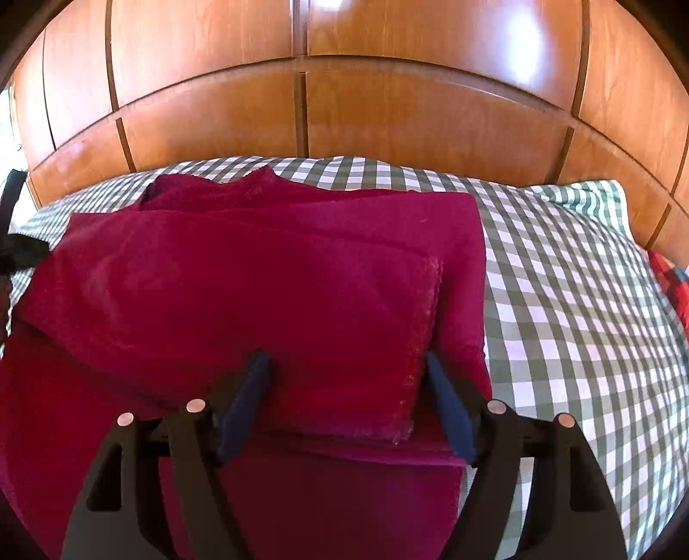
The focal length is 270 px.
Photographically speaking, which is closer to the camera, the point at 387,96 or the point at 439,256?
the point at 439,256

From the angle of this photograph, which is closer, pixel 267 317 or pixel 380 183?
pixel 267 317

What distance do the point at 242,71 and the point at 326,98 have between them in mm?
134

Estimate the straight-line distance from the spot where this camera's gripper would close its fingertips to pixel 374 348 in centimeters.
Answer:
2.5

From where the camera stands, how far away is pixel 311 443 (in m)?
0.089

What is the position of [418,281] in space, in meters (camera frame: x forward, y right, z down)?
(0.128, 0.039, -0.003)

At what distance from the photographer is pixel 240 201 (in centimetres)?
19.0

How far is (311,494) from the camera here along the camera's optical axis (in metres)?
0.078

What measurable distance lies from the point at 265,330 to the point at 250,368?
0.028m

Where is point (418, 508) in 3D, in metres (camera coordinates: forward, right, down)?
(0.071, 0.030, 0.084)

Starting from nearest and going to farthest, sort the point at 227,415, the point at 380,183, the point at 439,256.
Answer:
the point at 227,415 < the point at 439,256 < the point at 380,183

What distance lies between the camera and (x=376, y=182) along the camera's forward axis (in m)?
0.254

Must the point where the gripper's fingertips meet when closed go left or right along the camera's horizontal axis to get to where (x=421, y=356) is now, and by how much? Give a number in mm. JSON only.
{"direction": "right", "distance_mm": 33}

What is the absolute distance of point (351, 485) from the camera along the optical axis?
0.080 metres

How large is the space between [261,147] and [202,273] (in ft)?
0.992

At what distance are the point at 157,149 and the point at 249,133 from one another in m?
0.204

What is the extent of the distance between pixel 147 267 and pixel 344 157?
0.267 m

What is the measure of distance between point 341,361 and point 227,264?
3.19 inches

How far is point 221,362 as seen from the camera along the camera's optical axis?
0.354 ft

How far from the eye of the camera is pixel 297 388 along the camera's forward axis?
0.100 metres

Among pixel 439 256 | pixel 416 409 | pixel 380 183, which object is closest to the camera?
pixel 416 409

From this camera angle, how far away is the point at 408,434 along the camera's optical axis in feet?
0.282

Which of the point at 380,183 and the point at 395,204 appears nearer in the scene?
the point at 395,204

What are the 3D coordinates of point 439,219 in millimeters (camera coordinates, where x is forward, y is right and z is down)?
(151, 61, -42)

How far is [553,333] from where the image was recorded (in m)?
0.146

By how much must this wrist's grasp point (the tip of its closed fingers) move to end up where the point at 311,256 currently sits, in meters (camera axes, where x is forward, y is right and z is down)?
(0.007, -0.016, -0.053)

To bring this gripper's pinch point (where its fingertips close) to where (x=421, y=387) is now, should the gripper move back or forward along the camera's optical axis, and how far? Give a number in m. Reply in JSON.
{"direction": "back", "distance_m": 0.030}
